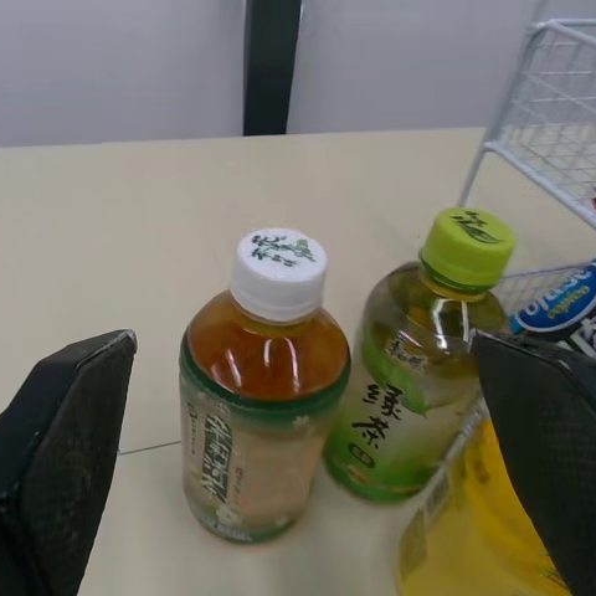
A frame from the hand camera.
Before the grasp: does the brown-tea bottle at [263, 385] fit within a 140mm grip aperture?
Yep.

Please report the distance between the lens and the brown-tea bottle at [263, 385].
164mm.

